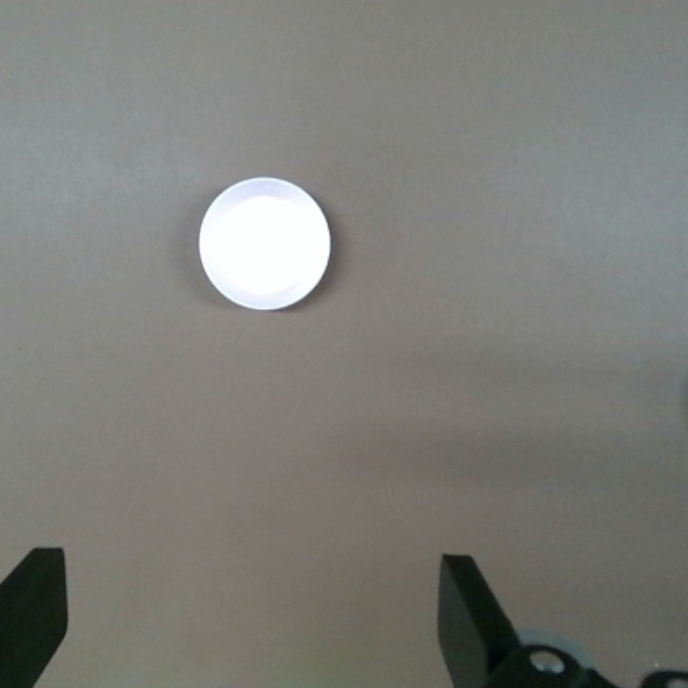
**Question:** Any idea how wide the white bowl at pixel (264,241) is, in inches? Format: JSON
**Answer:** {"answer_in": 4.9}

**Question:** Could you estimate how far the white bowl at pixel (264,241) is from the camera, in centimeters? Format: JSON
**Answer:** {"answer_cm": 61.6}

